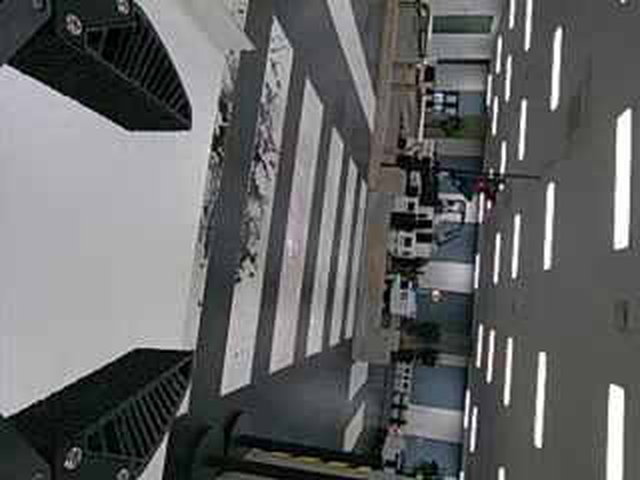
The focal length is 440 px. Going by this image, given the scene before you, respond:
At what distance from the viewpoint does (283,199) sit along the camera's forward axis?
3114 mm

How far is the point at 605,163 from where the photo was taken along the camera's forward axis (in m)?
4.197

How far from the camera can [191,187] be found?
596 mm

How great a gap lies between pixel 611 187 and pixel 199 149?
4.531 meters

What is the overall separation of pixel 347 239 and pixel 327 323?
1.168 meters

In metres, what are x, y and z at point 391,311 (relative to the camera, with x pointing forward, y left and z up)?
(9.180, -1.519, -1.513)

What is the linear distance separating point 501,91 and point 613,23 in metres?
8.497

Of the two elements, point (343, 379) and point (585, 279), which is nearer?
point (585, 279)

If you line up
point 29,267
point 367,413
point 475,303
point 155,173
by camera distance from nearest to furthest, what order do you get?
point 29,267 < point 155,173 < point 367,413 < point 475,303

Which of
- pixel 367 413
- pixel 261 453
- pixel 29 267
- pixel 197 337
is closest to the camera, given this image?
pixel 29 267

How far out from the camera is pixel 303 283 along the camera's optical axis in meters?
3.757

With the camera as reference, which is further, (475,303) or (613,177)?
(475,303)

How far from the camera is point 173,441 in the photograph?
200.9 centimetres

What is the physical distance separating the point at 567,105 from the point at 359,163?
9.791 ft

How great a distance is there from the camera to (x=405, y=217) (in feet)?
30.517

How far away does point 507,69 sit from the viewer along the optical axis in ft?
37.531

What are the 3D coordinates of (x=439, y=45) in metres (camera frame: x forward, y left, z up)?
(15.237, -4.273, 7.006)

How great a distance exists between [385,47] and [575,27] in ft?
8.844

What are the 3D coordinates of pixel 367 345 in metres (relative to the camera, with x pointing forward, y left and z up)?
(6.582, -0.721, -1.599)

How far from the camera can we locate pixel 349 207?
5320mm

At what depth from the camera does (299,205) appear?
136.18 inches

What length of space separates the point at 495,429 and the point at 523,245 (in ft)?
13.278

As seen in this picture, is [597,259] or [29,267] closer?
[29,267]
